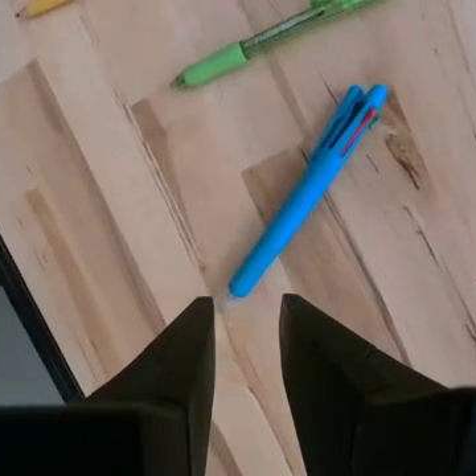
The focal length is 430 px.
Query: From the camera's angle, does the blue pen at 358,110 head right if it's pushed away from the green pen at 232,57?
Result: yes
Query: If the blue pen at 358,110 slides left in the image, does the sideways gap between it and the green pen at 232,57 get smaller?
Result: yes
